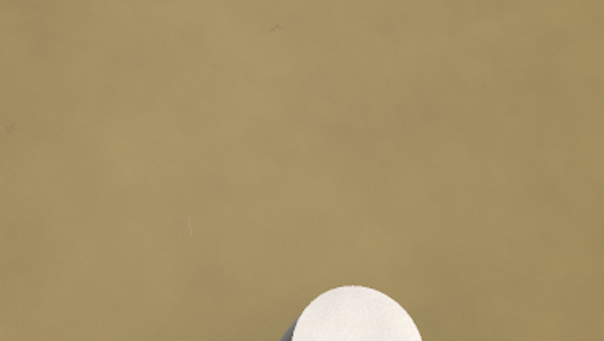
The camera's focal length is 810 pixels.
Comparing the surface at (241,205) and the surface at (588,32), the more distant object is the surface at (588,32).
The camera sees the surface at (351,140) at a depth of 34 centimetres.
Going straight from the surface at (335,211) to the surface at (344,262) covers 2 centimetres.
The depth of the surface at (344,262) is 32 centimetres.
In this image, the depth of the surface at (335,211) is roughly 32 centimetres.
